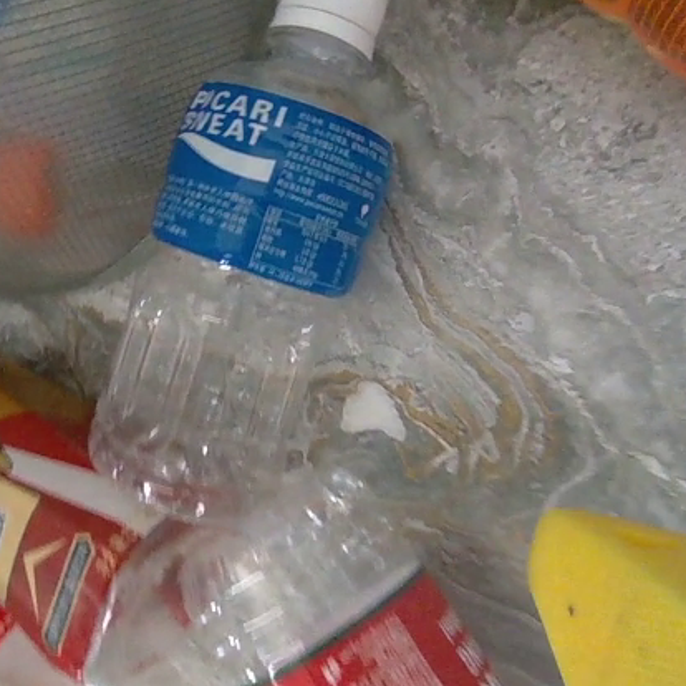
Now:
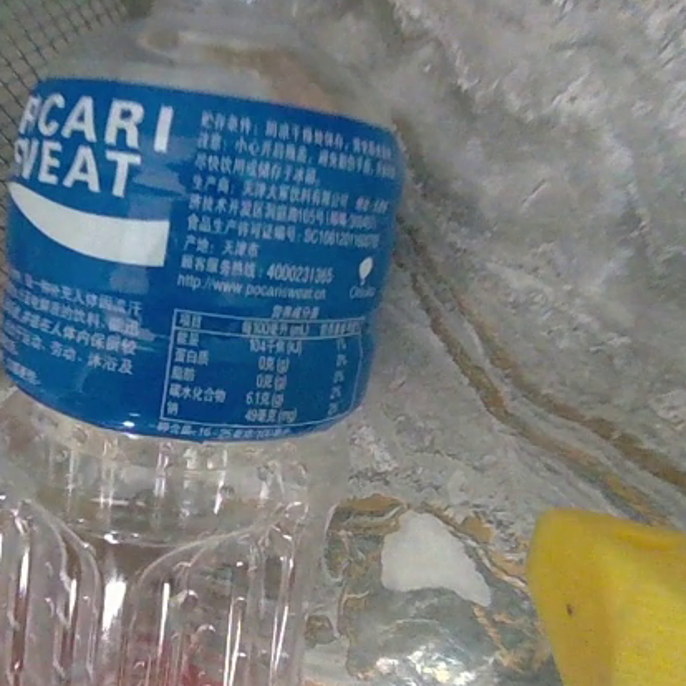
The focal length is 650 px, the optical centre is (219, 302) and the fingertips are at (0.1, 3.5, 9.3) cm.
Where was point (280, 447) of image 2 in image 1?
[304, 296]
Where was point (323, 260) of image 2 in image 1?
[345, 197]
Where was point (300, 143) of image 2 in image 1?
[344, 136]
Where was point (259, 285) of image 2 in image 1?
[312, 201]
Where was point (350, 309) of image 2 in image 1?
[353, 229]
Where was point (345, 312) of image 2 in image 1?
[350, 229]
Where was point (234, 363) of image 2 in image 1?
[293, 239]
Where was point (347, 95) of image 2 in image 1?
[370, 120]
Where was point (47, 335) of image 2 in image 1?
[198, 211]
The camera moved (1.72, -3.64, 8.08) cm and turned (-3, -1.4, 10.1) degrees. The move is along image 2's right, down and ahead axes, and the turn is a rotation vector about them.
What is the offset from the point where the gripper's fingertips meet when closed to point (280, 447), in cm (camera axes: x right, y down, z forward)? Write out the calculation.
In image 1: (304, 296)
Lens distortion: small
With the camera's turn undone = (304, 296) rotated by (3, 1.4, -10.1) degrees = (315, 246)
Parallax in y = 246 − 447 = -201 px
Pixels from centre = 246 − 302 = -56 px
Depth = (focal length × move down − pixels from centre × move ahead) / parallax = (650 × (-3.64) − (-56) × 8.08) / (-201) = (-2366 − (-452.48)) / (-201) = -1913.52 / (-201) = 9.5 cm
Right of the camera = (x − centre x) × depth / focal length = (280 − 219) × 9.5 / 650 = 0.9 cm
Down from the camera = (y − centre y) × depth / focal length = (447 − 302) × 9.5 / 650 = 2.1 cm
From the fingertips = (right, down, depth) − fingertips = (0.9, 2.1, 9.5) − (0.1, 3.5, 9.3) = (0.8, -1.4, 0.2) cm
If I closed now, would that point be between the fingertips? maybe
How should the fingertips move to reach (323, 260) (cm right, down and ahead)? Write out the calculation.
In image 1: (345, 197)
Lens distortion: small
With the camera's turn undone = (345, 197) rotated by (3, 1.4, -10.1) degrees = (339, 139)
Parallax in y = 139 − 260 = -121 px
Pixels from centre = 139 − 302 = -163 px
Depth = (focal length × move down − pixels from centre × move ahead) / parallax = (650 × (-3.64) − (-163) × 8.08) / (-121) = (-2366 − (-1317.04)) / (-121) = -1048.96 / (-121) = 8.7 cm
Right of the camera = (x − centre x) × depth / focal length = (323 − 219) × 8.7 / 650 = 1.4 cm
Down from the camera = (y − centre y) × depth / focal length = (260 − 302) × 8.7 / 650 = -0.6 cm
From the fingertips = (right, down, depth) − fingertips = (1.4, -0.6, 8.7) − (0.1, 3.5, 9.3) = (1.3, -4.1, -0.6) cm
If I closed now, would that point be between the fingertips? no
